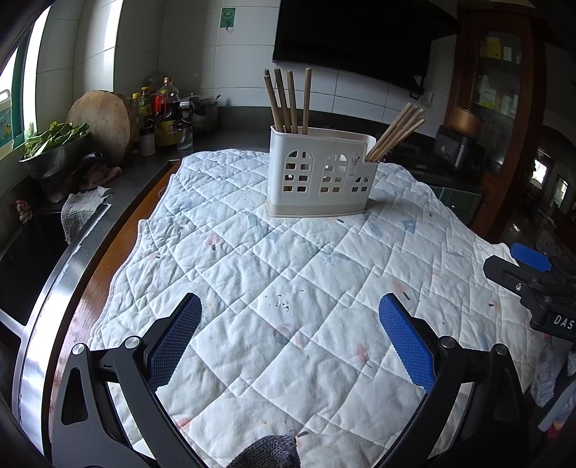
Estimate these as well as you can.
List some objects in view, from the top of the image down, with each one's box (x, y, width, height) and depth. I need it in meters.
- wooden chopstick: [274, 68, 18, 65], 0.228 m
- wooden chopstick: [264, 69, 20, 64], 0.269 m
- white plastic utensil holder: [266, 126, 112, 91], 0.341 m
- white quilted mat: [89, 150, 452, 318], 0.209 m

